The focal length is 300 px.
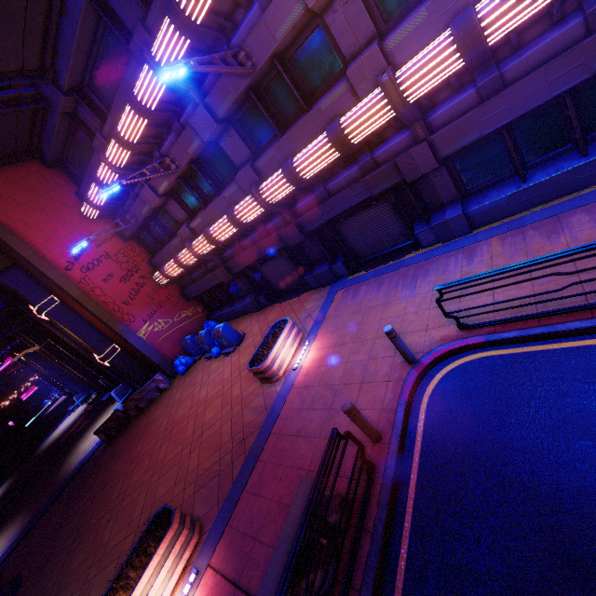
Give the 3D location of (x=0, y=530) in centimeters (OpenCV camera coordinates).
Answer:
(-1604, 1252, 1606)

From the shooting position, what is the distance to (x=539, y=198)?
7.61 meters

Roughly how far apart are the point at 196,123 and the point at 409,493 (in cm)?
1148

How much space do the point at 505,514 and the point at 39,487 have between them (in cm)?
2368

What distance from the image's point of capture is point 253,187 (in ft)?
33.1

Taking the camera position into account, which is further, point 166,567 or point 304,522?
point 166,567

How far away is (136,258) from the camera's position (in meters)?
16.6

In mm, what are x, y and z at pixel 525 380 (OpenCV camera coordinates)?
(3808, 1378, 4984)

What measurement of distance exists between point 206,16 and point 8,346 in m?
28.1

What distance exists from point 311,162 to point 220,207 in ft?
16.0

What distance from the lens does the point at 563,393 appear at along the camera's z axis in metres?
4.50

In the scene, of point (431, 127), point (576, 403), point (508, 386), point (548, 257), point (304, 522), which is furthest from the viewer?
point (431, 127)

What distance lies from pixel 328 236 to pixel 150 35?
7.98 m

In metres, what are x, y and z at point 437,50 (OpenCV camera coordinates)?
(2.87, -5.09, 6.13)

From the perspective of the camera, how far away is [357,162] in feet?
30.1

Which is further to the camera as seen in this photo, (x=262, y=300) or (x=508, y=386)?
(x=262, y=300)

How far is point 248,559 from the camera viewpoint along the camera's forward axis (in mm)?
5566

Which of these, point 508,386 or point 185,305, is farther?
point 185,305

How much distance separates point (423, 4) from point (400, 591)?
10453 mm

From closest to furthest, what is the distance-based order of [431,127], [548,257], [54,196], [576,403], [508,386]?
[576,403], [548,257], [508,386], [431,127], [54,196]

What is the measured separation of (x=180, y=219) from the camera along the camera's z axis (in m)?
14.1

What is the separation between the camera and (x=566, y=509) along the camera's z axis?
11.8ft

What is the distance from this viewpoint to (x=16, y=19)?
8797mm
